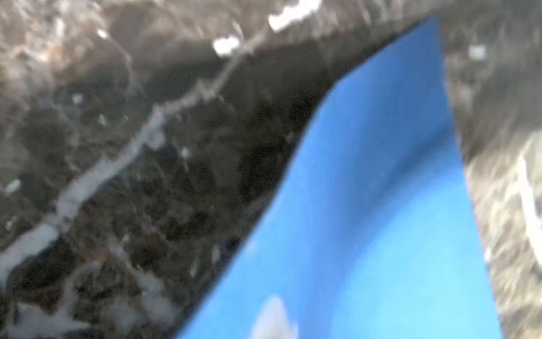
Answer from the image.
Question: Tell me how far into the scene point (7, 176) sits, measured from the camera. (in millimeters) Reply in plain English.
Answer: 72 mm or so.

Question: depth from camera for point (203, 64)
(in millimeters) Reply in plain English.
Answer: Estimated at 92 mm.

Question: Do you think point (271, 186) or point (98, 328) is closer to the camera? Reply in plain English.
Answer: Point (98, 328), it seems.

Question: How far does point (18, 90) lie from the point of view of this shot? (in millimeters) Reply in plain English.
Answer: Somewhere near 72 mm.

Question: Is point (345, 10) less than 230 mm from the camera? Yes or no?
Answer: yes

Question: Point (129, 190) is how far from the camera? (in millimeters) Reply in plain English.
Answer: It's roughly 85 mm from the lens.

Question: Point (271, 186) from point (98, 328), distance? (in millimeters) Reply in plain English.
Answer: My estimate is 54 mm.

